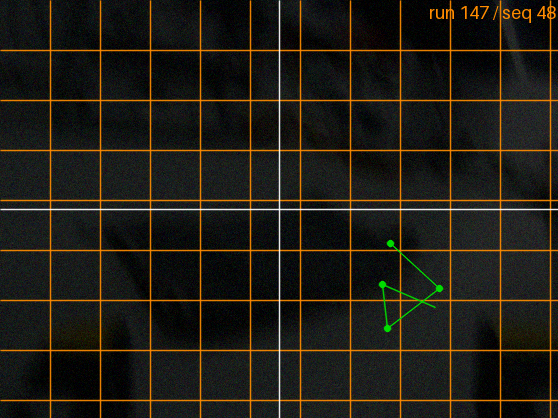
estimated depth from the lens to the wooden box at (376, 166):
139.5 centimeters
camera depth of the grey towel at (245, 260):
30.3 centimeters
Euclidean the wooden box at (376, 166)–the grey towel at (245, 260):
120.1 centimeters
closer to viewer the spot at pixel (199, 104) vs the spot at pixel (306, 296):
the spot at pixel (306, 296)
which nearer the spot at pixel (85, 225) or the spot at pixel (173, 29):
the spot at pixel (85, 225)
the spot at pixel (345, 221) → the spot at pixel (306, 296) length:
18.0 centimeters
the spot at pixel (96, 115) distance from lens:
200.3 centimeters
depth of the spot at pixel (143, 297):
25.8 centimeters
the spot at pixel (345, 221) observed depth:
44.0 centimeters
